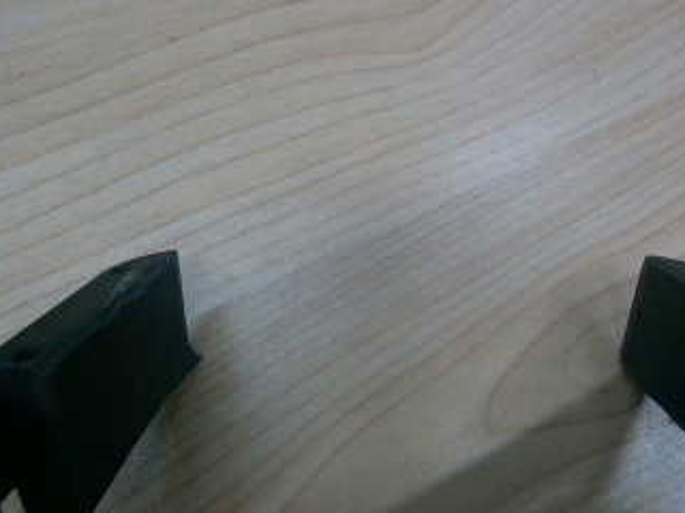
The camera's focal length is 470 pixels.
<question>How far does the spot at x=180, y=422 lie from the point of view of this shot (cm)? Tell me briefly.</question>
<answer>Measured from the camera, the spot at x=180, y=422 is 9.2 centimetres away.</answer>
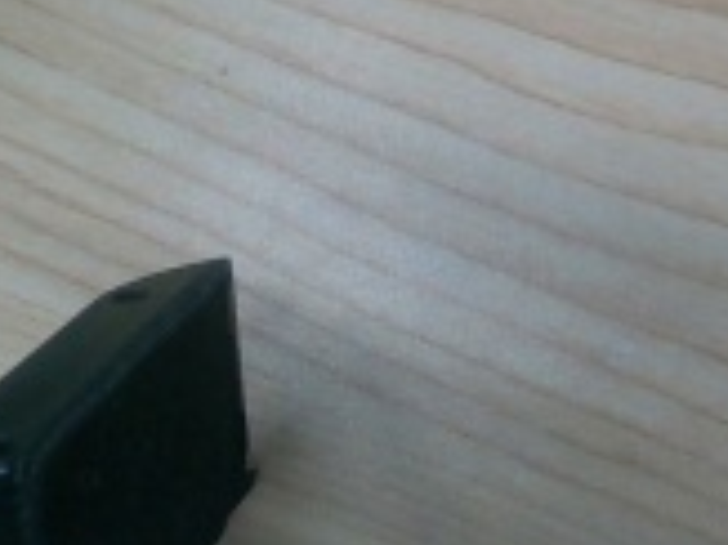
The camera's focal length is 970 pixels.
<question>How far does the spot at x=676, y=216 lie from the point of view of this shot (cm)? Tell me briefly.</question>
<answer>Measured from the camera, the spot at x=676, y=216 is 11.0 centimetres away.</answer>
